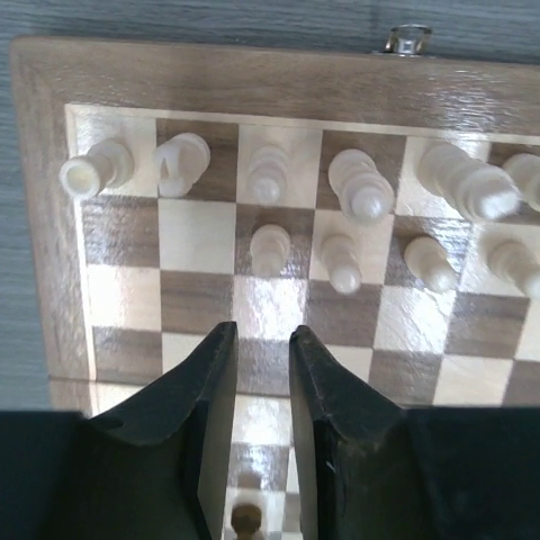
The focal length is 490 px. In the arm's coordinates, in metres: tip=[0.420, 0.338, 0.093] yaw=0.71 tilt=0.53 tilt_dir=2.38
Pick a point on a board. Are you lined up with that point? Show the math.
Board: at (141, 253)
Where the gripper would land: (268, 280)
Error right in the picture ≈ -0.052 m
Error up in the picture ≈ 0.010 m
Picture right, in the arm's axes = (cos(yaw), sin(yaw)) = (cos(0.71), sin(0.71)) = (0.758, 0.652)
Picture up, in the arm's axes = (-sin(yaw), cos(yaw)) = (-0.652, 0.758)
Move = error right × picture right + error up × picture up = -0.052 × (0.758, 0.652) + 0.010 × (-0.652, 0.758) = (-0.046, -0.026) m
New position = tip + move = (0.420, 0.338) + (-0.046, -0.026) = (0.374, 0.312) m
Length of the move = √((-0.046)² + (-0.026)²) = 0.053 m
Lined up (within 0.02 m)? 0.053 ≥ 0.02, so no
